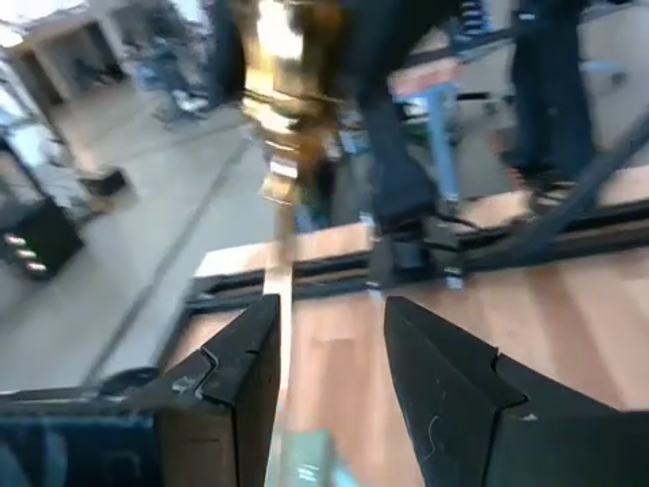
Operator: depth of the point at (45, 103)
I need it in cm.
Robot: Somewhere near 477.1 centimetres.
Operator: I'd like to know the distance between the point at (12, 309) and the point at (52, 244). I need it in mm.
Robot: About 510 millimetres apart.
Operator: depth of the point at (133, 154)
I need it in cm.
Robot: It's about 486.7 centimetres away.
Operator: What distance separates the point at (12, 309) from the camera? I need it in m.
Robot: The camera is 2.844 metres from the point at (12, 309).
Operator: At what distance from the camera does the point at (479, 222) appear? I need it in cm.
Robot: The point at (479, 222) sits about 67.2 centimetres away.
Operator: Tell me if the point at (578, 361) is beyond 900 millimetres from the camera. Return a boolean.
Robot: False
